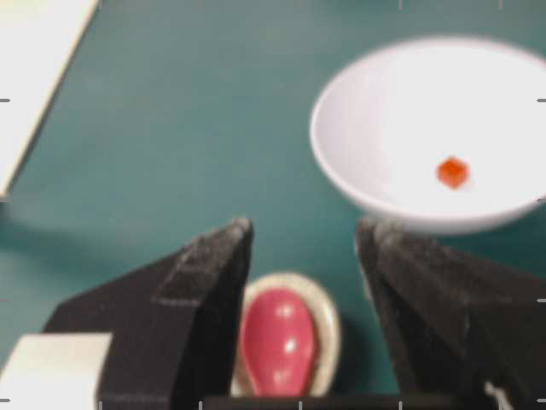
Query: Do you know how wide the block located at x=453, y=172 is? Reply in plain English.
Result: The width of the block located at x=453, y=172 is 1.8 cm.
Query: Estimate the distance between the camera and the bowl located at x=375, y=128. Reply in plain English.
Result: The bowl located at x=375, y=128 is at a depth of 39.5 cm.
